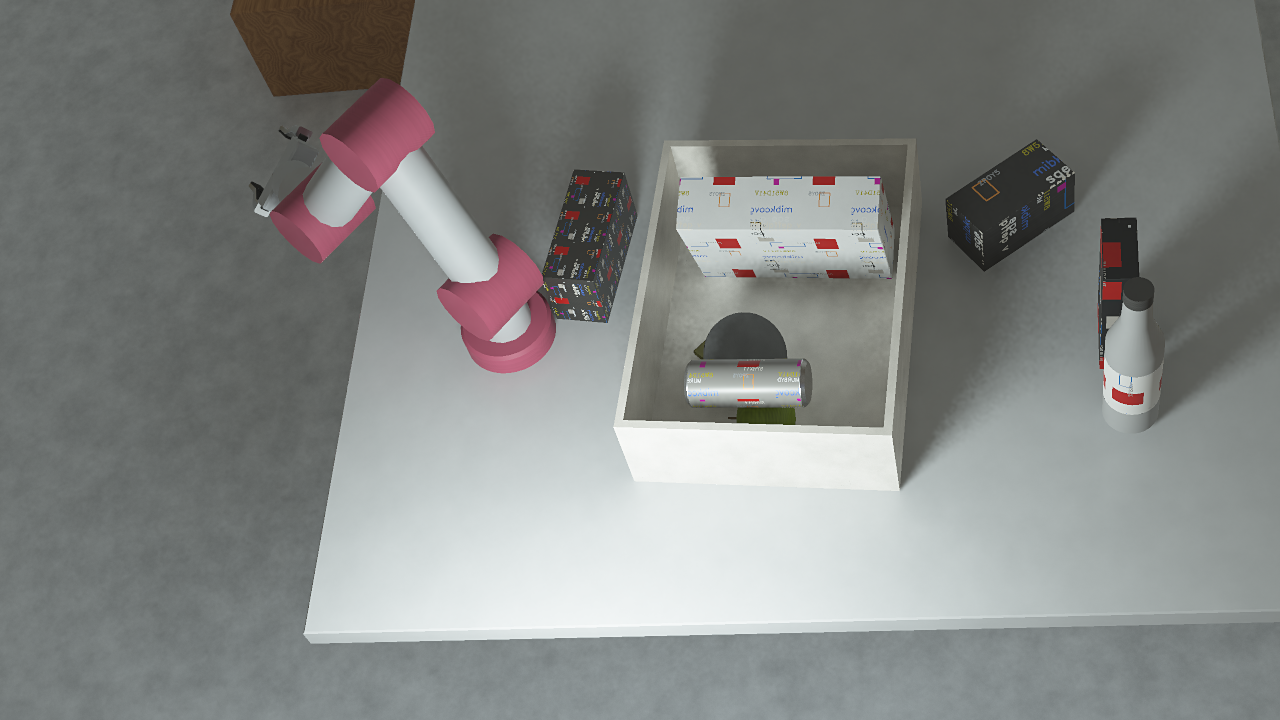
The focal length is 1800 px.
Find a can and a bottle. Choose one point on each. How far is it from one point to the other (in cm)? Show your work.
Can: pixel (748, 383), depth ≈ 194.1 cm
Bottle: pixel (1133, 362), depth ≈ 184.4 cm
Offset in the image plane ≈ 39.0 cm
Depth offset = 194.1 - 184.4 = 9.7 cm
Distance = √(offset in the image plane² + depth offset²) = √(39.0² + 9.7²) = 40.2 cm
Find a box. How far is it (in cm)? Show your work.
Pixel: (1010, 204)
Opposite edges: (954, 242), (1067, 166)
Size in pixels = √((1067 - 954)² + (242 - 166)²) = 136 px
Real size ≈ 15.5 cm
Distance from the camera = focal length · real size / size in pixels = 1800 · 15.5 / 136 = 205.1 cm
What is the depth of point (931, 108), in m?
2.26
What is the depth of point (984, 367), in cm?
203.9
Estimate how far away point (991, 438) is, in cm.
198.7
